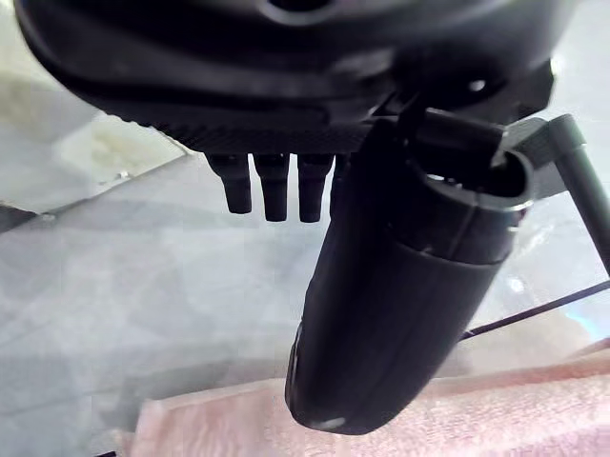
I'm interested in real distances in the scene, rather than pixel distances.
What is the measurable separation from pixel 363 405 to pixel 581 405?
6.16 inches

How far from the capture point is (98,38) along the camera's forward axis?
0.138 ft

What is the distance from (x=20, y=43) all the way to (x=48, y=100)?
0.028 meters

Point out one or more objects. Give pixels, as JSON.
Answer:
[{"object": "towel", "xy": [515, 419]}]

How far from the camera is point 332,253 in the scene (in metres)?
0.065

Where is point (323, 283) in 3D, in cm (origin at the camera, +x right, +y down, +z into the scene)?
(0.1, 1.0, 6.5)

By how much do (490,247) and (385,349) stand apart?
27 mm

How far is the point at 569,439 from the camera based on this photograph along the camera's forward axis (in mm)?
144

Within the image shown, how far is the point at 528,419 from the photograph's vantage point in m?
0.151

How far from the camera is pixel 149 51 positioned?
43 mm

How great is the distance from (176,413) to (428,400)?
17.2 centimetres

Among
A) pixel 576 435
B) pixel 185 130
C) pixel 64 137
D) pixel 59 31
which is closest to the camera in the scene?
pixel 59 31

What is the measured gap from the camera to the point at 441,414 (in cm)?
16.2

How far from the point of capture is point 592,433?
14.3 centimetres

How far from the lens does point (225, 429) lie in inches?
7.66

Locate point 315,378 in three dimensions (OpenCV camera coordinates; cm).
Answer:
(0.0, 3.4, 7.1)

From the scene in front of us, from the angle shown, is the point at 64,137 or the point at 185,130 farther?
the point at 64,137

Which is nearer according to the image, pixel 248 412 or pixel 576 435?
pixel 576 435
